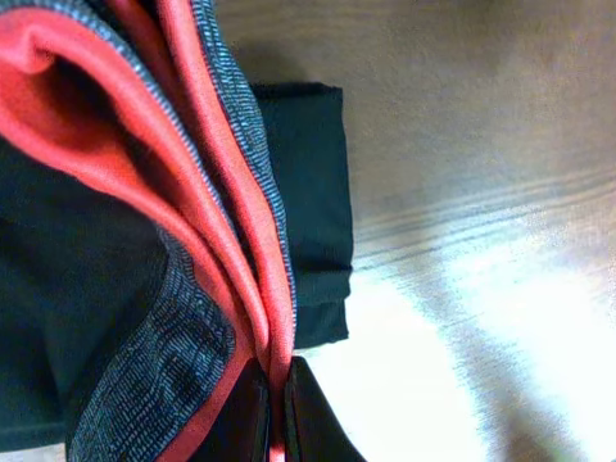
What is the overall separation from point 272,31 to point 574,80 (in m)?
0.253

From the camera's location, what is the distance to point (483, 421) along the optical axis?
0.377 metres

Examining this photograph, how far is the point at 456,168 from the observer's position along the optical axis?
31.8 cm

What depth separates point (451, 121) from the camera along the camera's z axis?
31.0cm

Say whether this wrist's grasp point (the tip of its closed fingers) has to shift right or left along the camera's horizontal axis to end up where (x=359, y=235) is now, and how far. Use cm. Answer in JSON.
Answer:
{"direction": "right", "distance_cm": 4.3}

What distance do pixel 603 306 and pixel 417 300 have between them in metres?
0.213

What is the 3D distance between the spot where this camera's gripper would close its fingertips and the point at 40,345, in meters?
0.181

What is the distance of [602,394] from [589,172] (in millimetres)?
229

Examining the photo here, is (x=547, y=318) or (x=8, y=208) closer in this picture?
(x=8, y=208)

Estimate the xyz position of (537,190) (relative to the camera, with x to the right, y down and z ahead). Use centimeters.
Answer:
(18.7, -3.3, 35.1)

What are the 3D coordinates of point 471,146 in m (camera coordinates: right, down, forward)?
(0.122, -0.063, 0.320)

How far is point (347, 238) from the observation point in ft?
0.935

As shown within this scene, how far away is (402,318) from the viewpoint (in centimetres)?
32.4

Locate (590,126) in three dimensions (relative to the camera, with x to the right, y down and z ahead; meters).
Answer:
(0.236, -0.088, 0.361)

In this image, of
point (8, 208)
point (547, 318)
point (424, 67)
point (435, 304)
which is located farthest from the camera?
point (547, 318)

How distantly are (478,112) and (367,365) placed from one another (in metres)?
0.207

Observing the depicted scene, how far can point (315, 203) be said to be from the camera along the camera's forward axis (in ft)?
0.887

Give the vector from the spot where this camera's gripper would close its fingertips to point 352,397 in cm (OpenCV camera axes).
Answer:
(4.0, 9.3, 22.5)

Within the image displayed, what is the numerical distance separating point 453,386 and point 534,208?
163 mm

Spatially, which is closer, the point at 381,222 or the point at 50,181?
the point at 50,181

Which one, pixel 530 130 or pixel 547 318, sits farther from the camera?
pixel 547 318

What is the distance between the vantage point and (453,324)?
34.3 cm

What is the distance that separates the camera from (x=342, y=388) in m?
0.315

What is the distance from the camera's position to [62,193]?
0.203 meters

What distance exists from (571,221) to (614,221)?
0.175 ft

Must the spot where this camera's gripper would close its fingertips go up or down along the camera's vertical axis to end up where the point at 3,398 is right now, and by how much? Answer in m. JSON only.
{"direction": "down", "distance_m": 0.053}

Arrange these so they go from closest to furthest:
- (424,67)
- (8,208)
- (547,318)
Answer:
(8,208) → (424,67) → (547,318)
